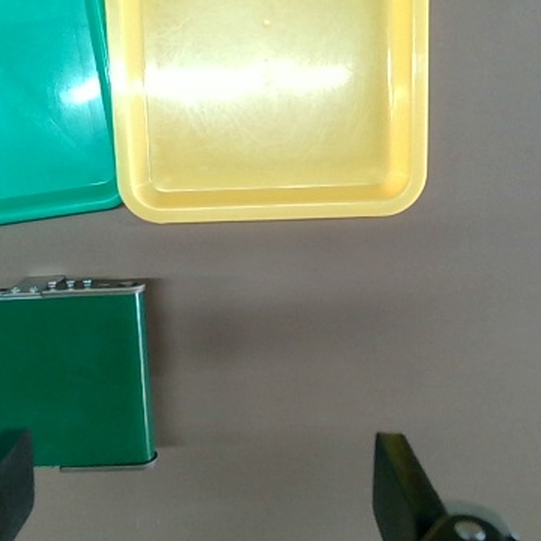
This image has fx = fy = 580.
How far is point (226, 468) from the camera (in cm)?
56.9
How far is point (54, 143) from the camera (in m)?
0.518
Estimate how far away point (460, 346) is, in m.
0.549
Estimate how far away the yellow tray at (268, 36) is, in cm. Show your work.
Actual span: about 26.4 cm
Edge pixels: (110, 48), (429, 48)
Span in the image = 429 - 110 = 319 px
Distance = focal length * actual span / span in the image = 580 * 26.4 / 319 = 48.0 cm
